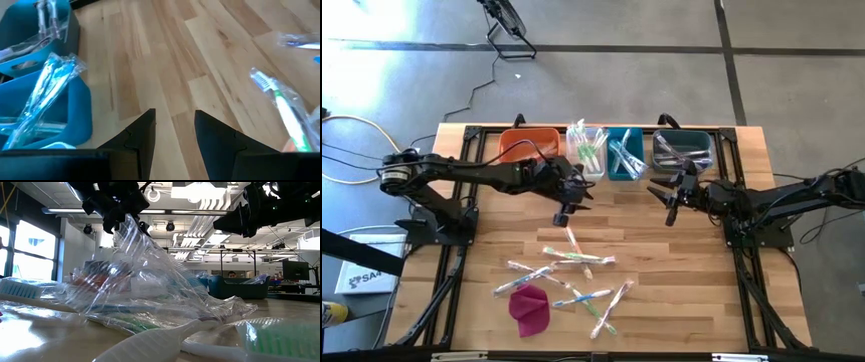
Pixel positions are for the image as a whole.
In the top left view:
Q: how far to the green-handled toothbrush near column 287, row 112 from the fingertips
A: Distance is 17.4 centimeters.
